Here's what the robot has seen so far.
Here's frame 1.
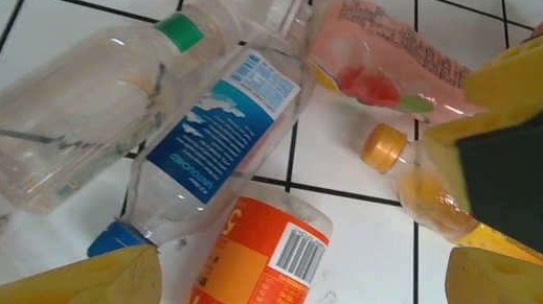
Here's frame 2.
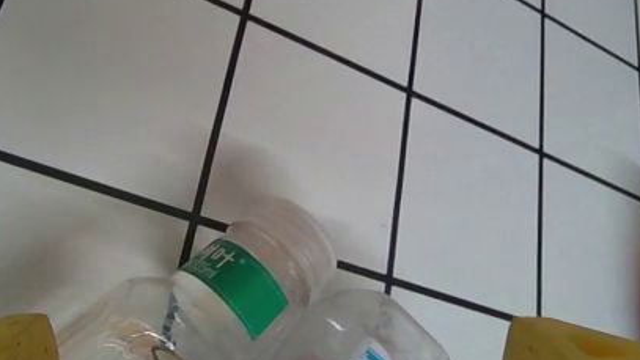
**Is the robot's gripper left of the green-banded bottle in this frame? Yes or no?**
no

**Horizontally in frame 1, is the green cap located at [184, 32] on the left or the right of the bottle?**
right

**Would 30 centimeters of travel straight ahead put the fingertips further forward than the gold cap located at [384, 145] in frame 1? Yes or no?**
yes

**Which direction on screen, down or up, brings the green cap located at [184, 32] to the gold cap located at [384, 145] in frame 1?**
down

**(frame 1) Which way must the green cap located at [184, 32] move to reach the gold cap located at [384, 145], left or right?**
right

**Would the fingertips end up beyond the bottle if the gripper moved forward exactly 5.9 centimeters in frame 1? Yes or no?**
no

